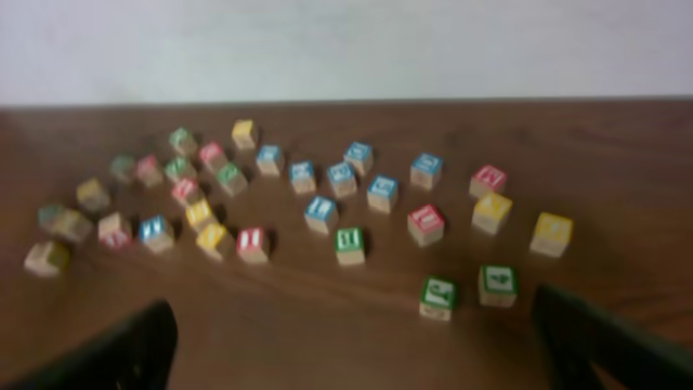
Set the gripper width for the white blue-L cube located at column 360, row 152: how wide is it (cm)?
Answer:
My estimate is 4.1 centimeters.
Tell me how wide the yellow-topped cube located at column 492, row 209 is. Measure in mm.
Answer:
I'd say 34 millimeters.
